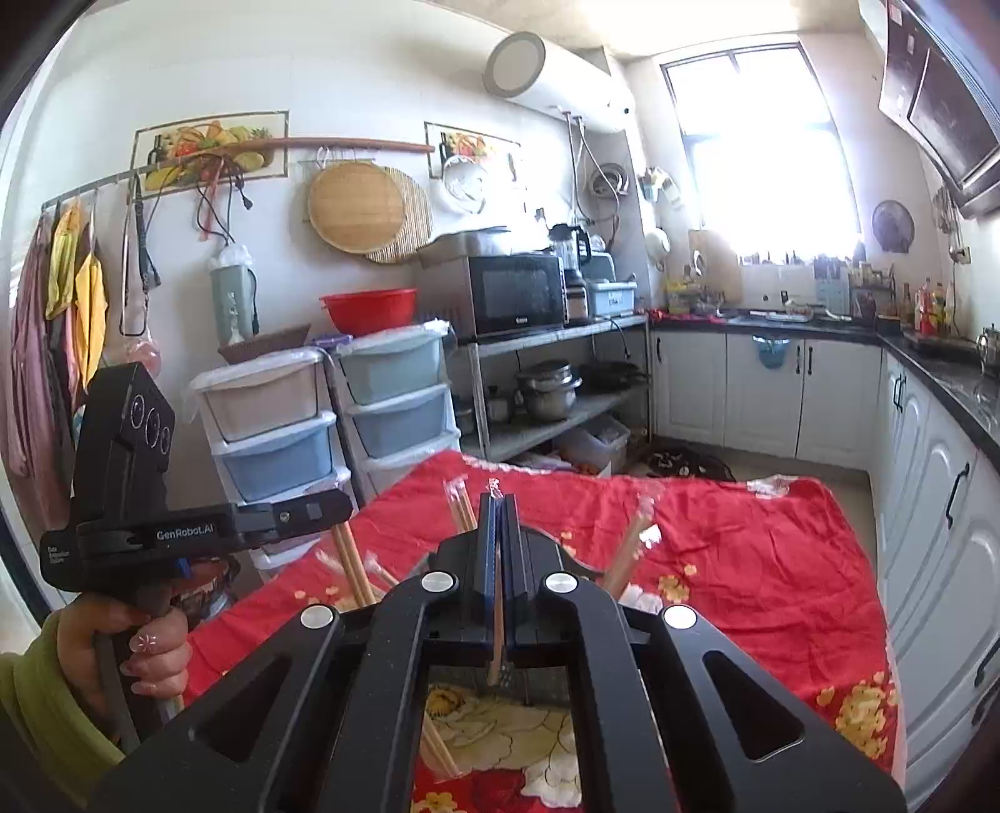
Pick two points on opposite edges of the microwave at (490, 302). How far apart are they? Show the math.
Physical span ≈ 25.5 cm
Edge pixels: (488, 256), (493, 336)
Apparent span = √((493 − 488)² + (336 − 256)²) = 80 px
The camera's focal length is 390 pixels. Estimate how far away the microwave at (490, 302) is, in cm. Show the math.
Distance from the camera = focal length × physical span / apparent span = 390 × 25.5 / 80 = 124.3 cm
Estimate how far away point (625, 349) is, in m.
2.017
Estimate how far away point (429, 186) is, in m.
1.348
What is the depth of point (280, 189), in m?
0.965
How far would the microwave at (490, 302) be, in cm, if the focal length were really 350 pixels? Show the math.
Distance from the camera = focal length × physical span / apparent span = 350 × 25.5 / 80 = 111.6 cm
